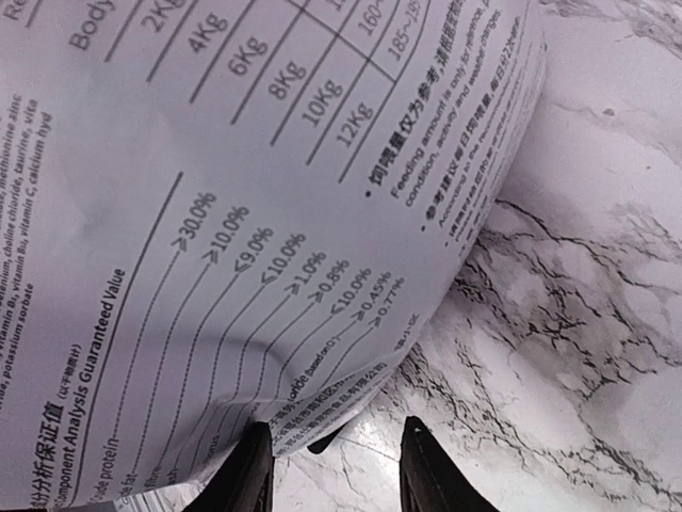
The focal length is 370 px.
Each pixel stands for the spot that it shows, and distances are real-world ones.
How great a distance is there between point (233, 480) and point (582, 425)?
0.14 meters

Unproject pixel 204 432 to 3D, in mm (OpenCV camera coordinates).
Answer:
(-31, 43, 77)

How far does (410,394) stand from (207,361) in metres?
0.12

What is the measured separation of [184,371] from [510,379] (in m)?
0.13

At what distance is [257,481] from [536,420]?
0.12 meters

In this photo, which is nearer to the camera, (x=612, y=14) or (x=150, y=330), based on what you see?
(x=150, y=330)

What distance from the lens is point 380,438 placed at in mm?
166

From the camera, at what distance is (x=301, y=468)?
0.608 feet

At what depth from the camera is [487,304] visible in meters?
0.15

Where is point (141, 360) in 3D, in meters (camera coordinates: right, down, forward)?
(-0.037, 0.021, 0.062)

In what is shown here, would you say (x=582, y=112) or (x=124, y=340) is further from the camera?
(x=582, y=112)

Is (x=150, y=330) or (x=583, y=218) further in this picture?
(x=583, y=218)

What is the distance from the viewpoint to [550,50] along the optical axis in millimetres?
154

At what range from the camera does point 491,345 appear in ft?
0.49

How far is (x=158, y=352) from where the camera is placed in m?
0.06

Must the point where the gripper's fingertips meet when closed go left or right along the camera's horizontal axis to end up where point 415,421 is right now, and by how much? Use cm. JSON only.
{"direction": "right", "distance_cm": 2.1}

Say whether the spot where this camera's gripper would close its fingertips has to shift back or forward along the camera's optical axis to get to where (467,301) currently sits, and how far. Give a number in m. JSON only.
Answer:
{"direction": "forward", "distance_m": 0.066}

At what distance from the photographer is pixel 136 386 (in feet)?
0.20

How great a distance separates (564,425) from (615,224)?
3.54 inches

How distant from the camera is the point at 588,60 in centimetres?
14.2

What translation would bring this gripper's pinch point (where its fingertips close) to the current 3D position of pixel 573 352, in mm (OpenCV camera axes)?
(102, -9, 35)

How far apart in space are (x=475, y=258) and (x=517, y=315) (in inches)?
1.29

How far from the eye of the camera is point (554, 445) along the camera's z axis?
0.405 ft

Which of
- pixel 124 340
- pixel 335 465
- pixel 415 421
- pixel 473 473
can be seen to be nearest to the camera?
pixel 124 340

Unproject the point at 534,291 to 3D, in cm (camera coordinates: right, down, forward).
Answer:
(8.9, 1.7, 14.4)

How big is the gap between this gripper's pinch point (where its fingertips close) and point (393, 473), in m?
0.09

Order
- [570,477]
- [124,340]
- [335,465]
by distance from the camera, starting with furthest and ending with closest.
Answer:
[335,465] > [570,477] > [124,340]
